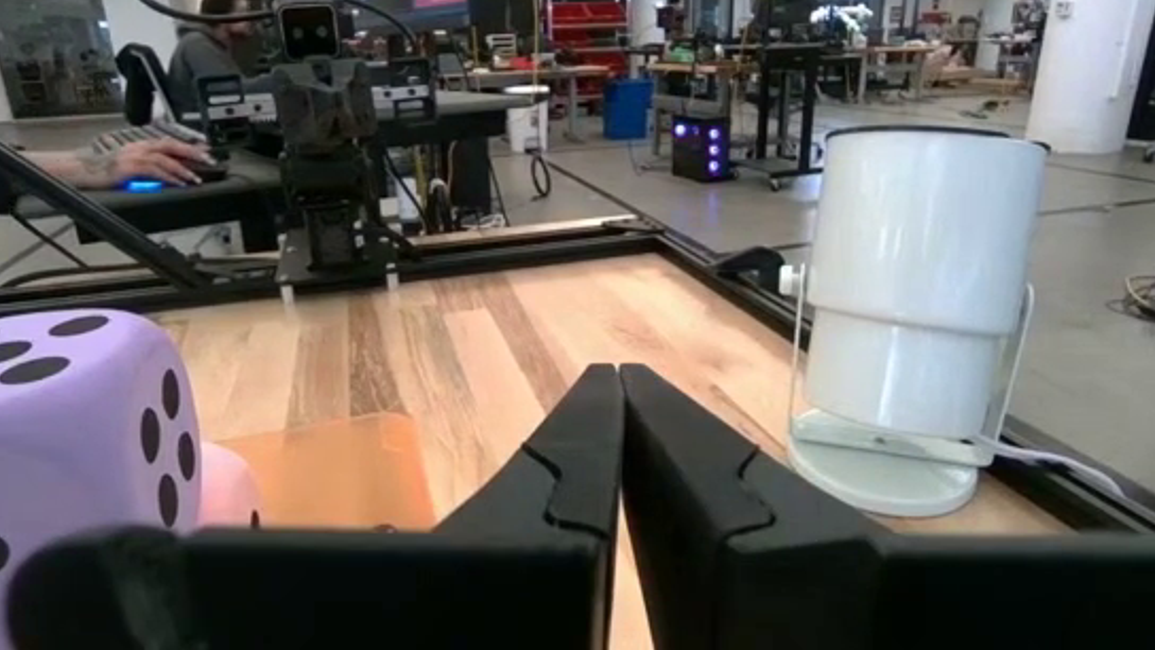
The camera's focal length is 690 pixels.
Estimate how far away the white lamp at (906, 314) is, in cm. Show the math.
Actual span ~ 20.1 cm
Edges: (888, 512), (924, 127)
Apparent span = sqrt((924 - 888)**2 + (512 - 127)**2) = 387 px
Distance from the camera = focal length * actual span / apparent span = 690 * 20.1 / 387 = 35.8 cm
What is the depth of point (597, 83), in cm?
578.9
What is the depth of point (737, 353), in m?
0.563
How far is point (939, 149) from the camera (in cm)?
31.9
